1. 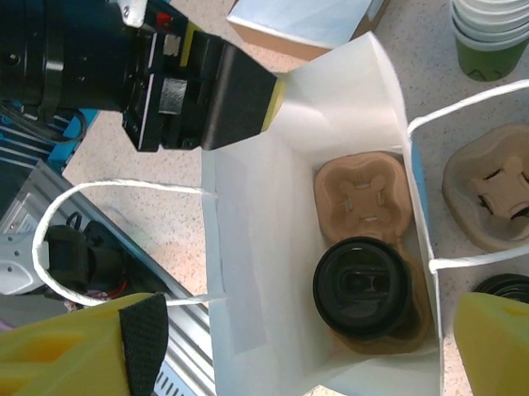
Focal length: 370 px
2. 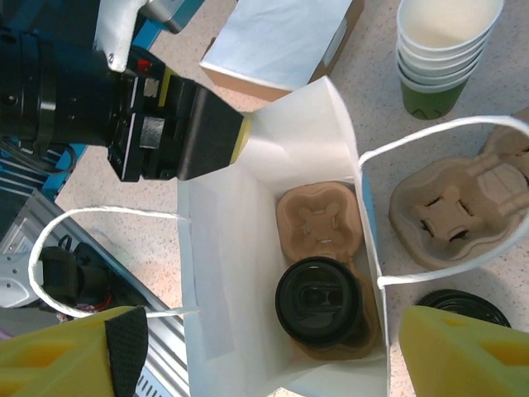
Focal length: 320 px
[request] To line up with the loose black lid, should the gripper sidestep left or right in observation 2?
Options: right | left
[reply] right
